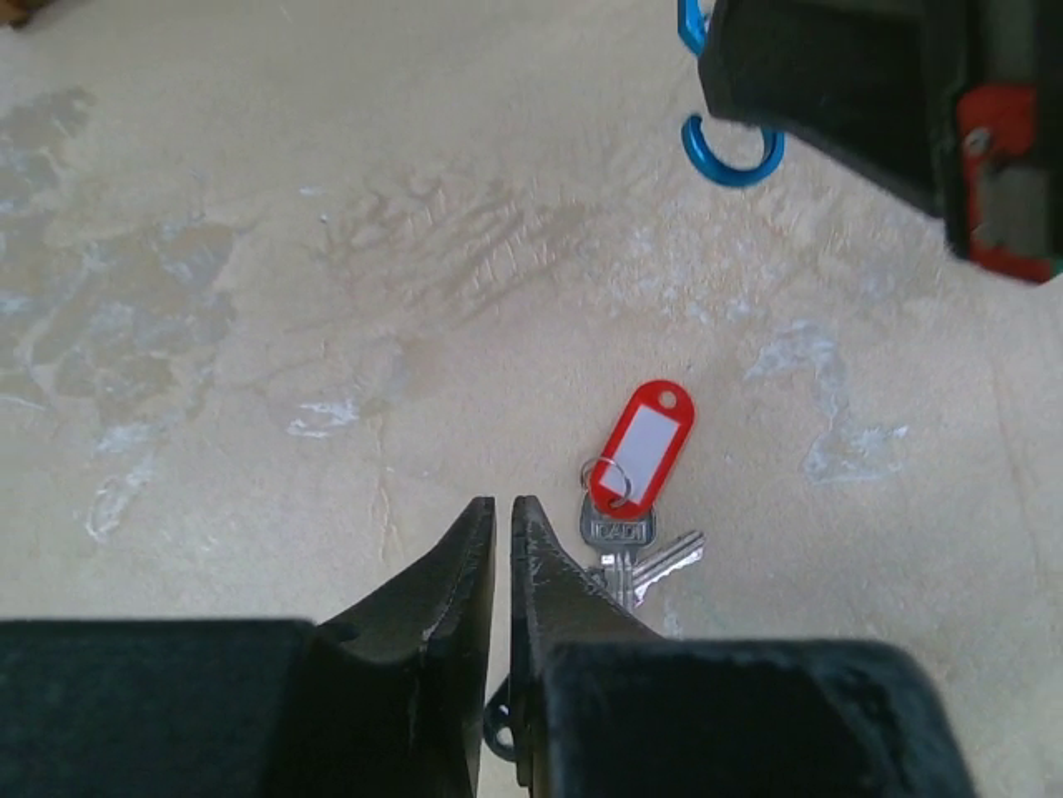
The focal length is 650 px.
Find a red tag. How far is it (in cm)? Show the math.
Pixel: (636, 461)
Endpoints: (608, 515), (677, 384)
Apparent size = √((677 - 608)² + (515 - 384)²) = 148 px
Physical size ≈ 4.9 cm
Distance = focal length · physical size / apparent size = 650 · 4.9 / 148 = 21.5 cm
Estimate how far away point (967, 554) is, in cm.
20.4
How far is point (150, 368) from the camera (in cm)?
22.4
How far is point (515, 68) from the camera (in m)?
0.242
